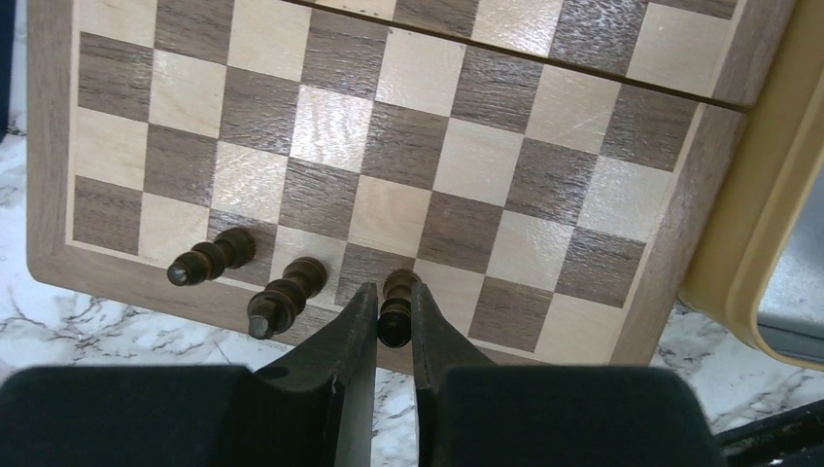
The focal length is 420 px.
The fingertips would come level with the board seen at (398,148) after a forward move of 0.057 m.
